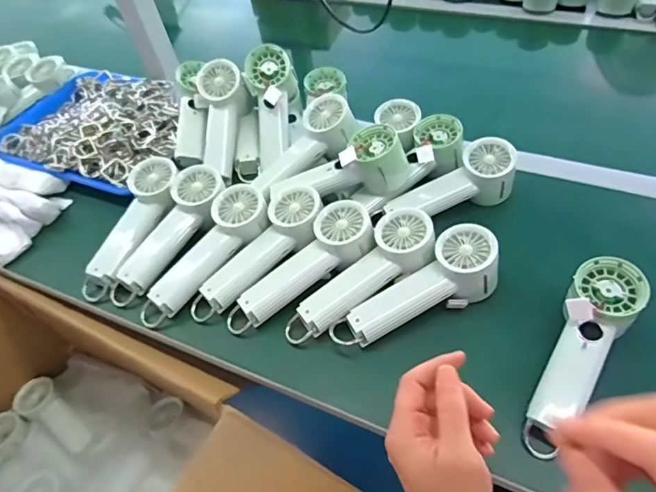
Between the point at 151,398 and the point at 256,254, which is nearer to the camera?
the point at 256,254

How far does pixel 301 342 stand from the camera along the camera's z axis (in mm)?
502

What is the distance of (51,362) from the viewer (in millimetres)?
812

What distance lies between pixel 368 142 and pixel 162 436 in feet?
1.725

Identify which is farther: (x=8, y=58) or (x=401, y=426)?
(x=8, y=58)

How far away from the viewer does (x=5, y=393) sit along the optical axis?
35.74 inches

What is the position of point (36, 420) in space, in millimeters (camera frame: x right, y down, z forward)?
(-481, 289, 807)

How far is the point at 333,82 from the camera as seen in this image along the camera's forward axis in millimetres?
743

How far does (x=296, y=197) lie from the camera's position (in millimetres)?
570

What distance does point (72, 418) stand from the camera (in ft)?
2.558

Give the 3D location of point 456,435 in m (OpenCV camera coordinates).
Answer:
(0.091, 0.134, 0.330)

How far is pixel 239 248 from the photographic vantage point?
0.569 metres

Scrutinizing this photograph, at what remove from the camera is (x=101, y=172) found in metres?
0.699

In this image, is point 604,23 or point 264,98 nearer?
point 264,98

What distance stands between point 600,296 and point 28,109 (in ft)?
3.225

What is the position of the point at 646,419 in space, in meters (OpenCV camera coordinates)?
(0.162, 0.088, 0.231)

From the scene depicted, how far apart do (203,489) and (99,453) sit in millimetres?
365

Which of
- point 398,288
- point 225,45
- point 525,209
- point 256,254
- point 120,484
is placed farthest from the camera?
point 225,45

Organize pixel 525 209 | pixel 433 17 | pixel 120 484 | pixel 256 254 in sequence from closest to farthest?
pixel 256 254 → pixel 525 209 → pixel 120 484 → pixel 433 17

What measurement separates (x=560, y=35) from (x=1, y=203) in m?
1.051

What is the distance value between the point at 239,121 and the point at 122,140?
0.177m

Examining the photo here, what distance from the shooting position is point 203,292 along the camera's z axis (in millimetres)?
531

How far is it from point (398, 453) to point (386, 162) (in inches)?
13.10
